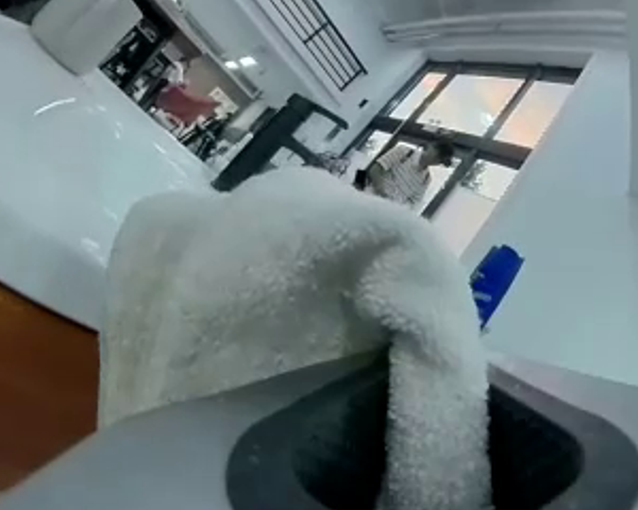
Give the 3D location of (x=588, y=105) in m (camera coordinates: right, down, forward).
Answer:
(2.576, -1.427, 2.178)

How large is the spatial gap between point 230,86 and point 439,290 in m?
5.361

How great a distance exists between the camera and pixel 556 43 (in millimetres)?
2529

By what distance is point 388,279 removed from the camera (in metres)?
0.089

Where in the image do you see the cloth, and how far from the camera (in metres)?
(300, 290), 0.098 metres

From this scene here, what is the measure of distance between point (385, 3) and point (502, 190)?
393.3cm

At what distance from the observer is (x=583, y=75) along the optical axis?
2.279m

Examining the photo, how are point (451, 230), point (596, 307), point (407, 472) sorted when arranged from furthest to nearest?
point (451, 230) → point (596, 307) → point (407, 472)

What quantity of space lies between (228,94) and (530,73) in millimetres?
4359

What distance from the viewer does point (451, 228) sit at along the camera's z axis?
3.070 metres

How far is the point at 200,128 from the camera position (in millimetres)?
3588

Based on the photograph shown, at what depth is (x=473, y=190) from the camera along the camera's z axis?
3.067 metres

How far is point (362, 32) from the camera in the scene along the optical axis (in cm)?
454.5

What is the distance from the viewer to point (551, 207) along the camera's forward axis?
216.8 cm

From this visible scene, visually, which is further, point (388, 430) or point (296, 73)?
point (296, 73)

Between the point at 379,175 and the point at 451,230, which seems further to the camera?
the point at 451,230

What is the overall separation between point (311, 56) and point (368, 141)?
63.81 inches

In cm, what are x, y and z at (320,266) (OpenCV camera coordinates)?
(0.0, 0.3, 9.5)
